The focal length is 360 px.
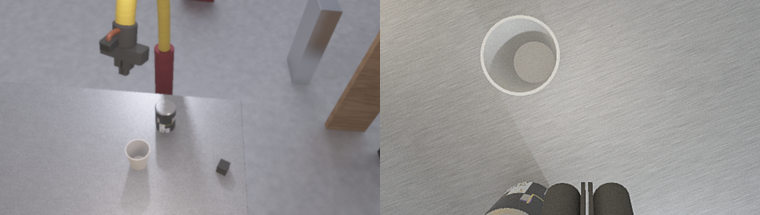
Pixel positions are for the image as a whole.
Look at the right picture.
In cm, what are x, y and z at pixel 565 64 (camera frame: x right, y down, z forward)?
(-0.5, -5.3, 44.0)

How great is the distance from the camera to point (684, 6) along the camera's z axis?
0.425 meters

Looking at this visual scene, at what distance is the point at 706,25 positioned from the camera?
0.424 m

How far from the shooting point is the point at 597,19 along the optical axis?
0.434 metres

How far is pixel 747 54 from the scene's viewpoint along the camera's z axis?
421 millimetres

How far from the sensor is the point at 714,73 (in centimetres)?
42.6

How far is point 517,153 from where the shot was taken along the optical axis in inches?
17.69

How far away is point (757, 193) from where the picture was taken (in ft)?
1.402

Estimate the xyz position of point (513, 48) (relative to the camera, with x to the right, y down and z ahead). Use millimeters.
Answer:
(-66, -70, 430)

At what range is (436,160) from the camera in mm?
458
